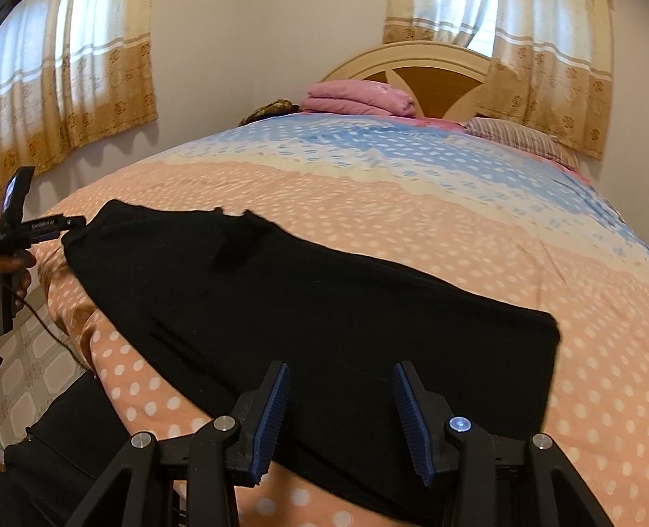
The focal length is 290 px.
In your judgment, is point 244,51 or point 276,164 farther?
point 244,51

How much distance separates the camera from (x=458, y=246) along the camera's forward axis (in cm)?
27.2

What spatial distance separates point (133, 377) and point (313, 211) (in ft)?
0.84

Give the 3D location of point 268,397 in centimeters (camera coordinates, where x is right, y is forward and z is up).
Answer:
(-2.0, 8.9, -4.5)

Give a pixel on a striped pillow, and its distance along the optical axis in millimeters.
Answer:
(519, 138), 1138 millimeters

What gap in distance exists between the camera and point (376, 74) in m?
1.61

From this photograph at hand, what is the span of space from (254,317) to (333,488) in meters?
0.11

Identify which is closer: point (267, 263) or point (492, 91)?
point (267, 263)

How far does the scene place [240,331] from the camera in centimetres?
17.2

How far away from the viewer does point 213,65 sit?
1654 millimetres

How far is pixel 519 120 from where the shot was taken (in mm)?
1257

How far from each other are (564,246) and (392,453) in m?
0.39

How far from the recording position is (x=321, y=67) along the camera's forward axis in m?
1.78

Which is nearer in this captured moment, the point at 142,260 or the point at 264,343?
the point at 264,343

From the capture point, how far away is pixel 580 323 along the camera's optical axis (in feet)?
0.53

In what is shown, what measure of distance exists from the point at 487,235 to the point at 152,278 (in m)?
0.36

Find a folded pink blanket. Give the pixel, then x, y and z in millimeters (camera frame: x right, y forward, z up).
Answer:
[360, 97], at (180, 1373, 904)

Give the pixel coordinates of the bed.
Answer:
[594, 345]

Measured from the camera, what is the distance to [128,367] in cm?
17.2

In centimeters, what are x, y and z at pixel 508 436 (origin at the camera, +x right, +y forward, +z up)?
(9.0, 10.1, -8.3)
